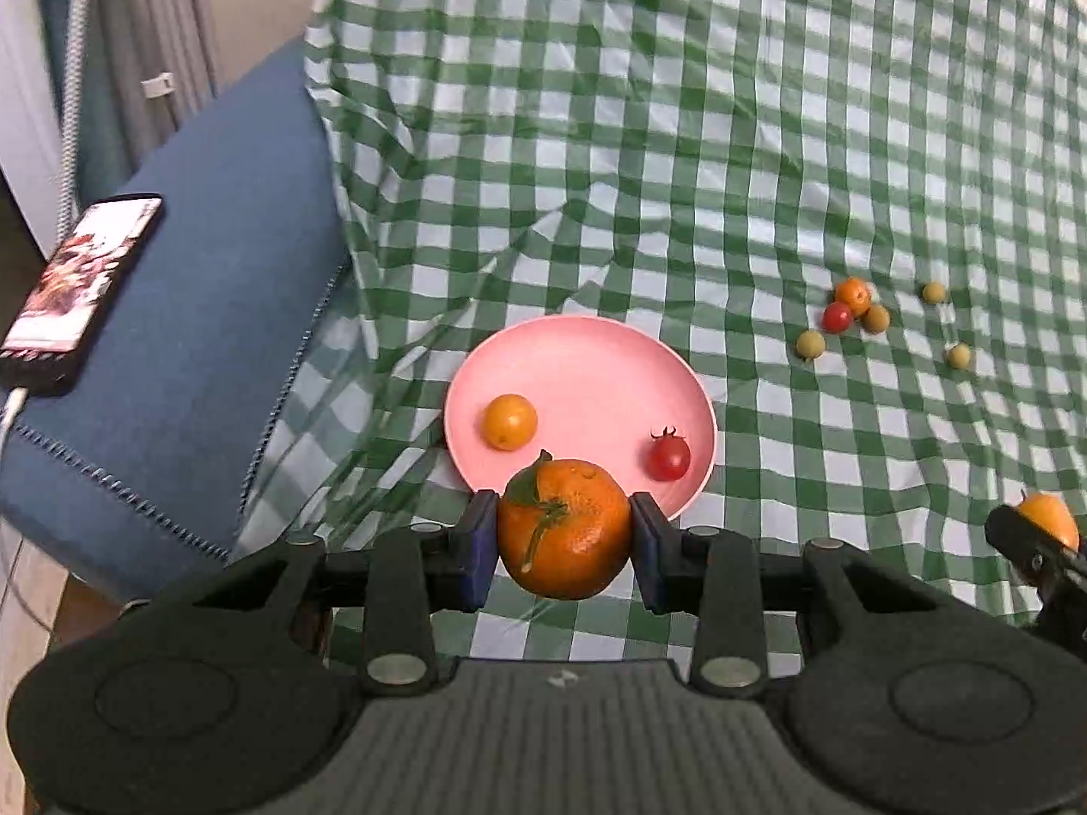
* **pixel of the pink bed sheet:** Not in the image.
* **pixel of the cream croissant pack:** Can't see any cream croissant pack.
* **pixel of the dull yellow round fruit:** (876, 317)
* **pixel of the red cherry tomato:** (837, 316)
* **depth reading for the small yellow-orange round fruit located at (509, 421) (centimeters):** 38.7
